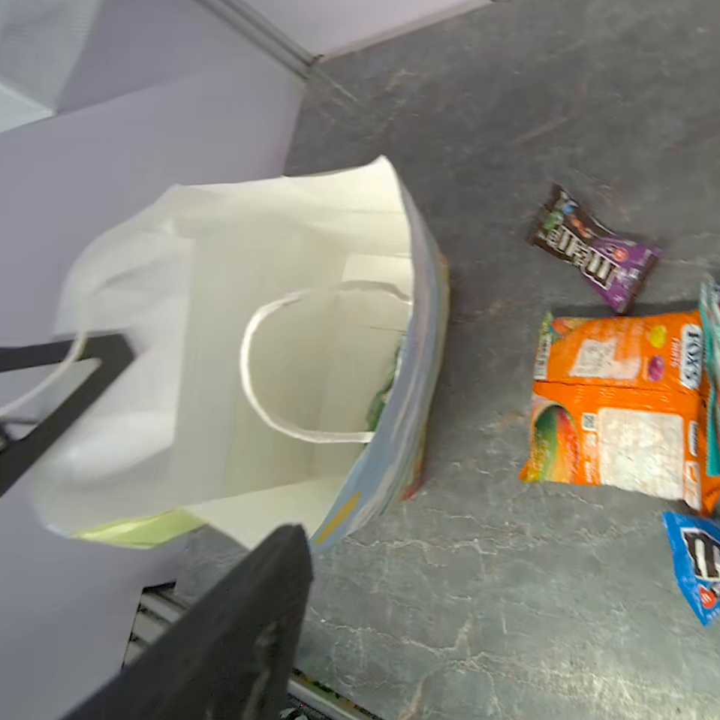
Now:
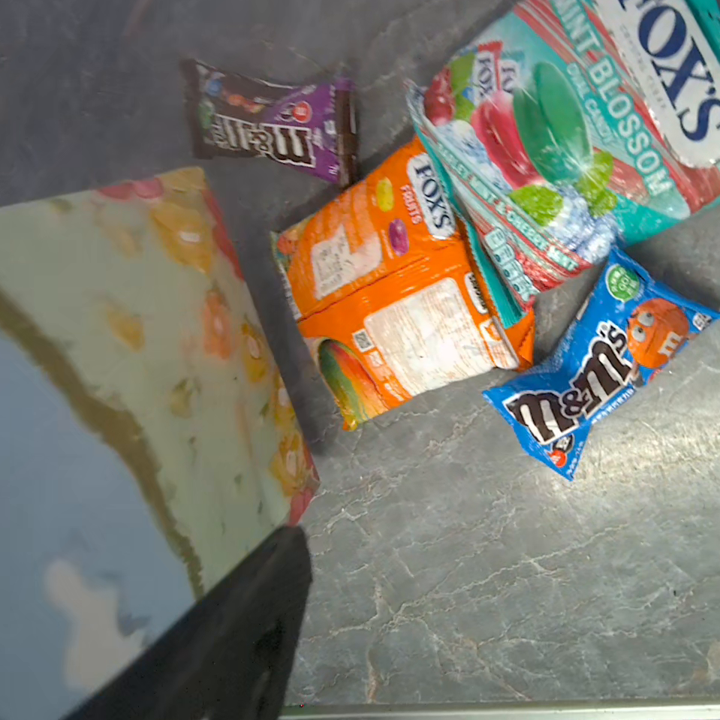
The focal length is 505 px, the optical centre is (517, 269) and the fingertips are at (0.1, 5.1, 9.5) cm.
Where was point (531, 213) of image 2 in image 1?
out of view
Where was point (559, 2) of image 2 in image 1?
out of view
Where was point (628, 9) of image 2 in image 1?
out of view
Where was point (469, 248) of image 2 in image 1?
[705, 404]
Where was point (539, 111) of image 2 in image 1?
out of view
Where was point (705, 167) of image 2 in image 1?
out of view
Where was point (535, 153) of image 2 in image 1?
out of view
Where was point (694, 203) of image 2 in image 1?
out of view
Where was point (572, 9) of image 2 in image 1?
out of view
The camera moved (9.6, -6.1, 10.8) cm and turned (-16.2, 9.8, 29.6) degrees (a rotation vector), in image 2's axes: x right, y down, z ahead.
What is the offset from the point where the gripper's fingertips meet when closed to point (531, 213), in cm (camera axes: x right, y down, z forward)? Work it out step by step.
Match in image 1: out of view, so can't triangulate
Depth ≈ 24.2 cm
Right of the camera ≈ 0.6 cm
Down from the camera ≈ -2.5 cm
Offset = (right, down, depth) - fingertips = (0.6, -2.5, 24.2) - (0.1, 5.1, 9.5) = (0.5, -7.6, 14.7) cm
If I closed now, would that point be between the fingertips? no
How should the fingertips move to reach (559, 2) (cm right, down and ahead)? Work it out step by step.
Match in image 1: out of view, so can't triangulate
Depth ≈ 22.6 cm
Right of the camera ≈ 1.9 cm
Down from the camera ≈ -11.1 cm
Offset = (right, down, depth) - fingertips = (1.9, -11.1, 22.6) - (0.1, 5.1, 9.5) = (1.8, -16.2, 13.1) cm
If I closed now, would that point be between the fingertips? no
